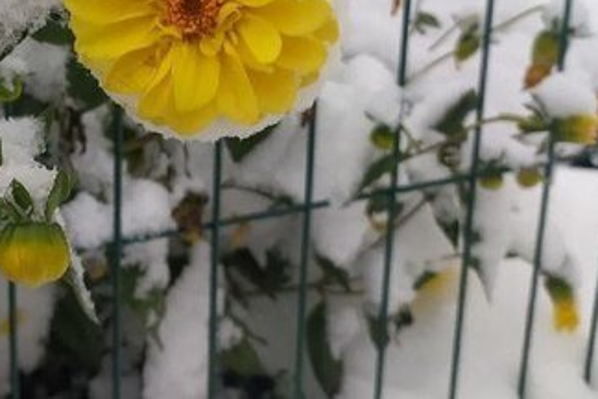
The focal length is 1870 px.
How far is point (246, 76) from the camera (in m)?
0.662
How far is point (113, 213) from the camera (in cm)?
99.7
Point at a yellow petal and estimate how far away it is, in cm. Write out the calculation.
Position in the image: (113, 37)
Edge pixels: (78, 39), (159, 36)
Apparent size = sqrt((159 - 78)^2 + (39 - 36)^2) = 81 px
Real size: about 2.9 cm
Distance from the camera = focal length * real size / apparent size = 1870 * 2.9 / 81 = 67.0 cm
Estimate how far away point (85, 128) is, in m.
1.055
